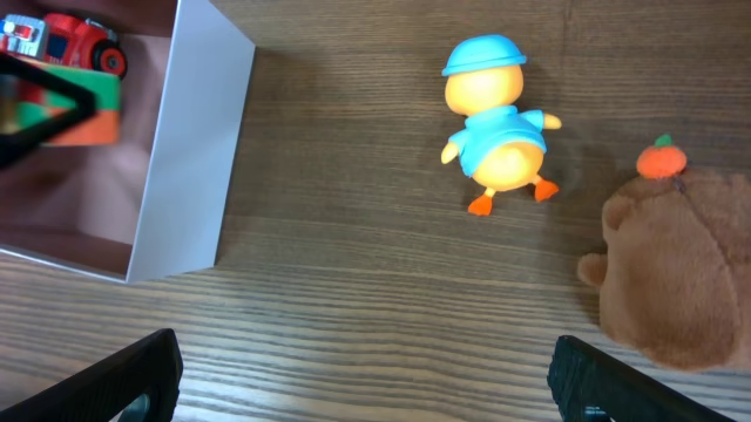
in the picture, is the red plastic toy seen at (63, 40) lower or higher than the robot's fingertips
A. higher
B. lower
A.
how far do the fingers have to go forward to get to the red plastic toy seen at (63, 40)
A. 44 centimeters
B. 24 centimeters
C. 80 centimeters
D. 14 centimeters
B.
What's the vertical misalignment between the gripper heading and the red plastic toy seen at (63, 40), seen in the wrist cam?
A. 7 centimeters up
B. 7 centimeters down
A.
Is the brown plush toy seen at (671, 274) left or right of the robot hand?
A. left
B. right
B.
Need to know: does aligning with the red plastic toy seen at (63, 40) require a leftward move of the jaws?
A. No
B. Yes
B.
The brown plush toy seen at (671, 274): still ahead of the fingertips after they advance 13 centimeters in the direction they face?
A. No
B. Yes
A.
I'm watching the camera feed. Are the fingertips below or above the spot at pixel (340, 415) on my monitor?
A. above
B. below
A.
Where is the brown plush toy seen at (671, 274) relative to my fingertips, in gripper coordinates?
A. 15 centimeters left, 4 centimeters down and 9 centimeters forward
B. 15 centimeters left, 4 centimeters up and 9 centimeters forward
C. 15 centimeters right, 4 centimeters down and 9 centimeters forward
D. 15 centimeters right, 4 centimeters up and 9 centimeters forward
C.
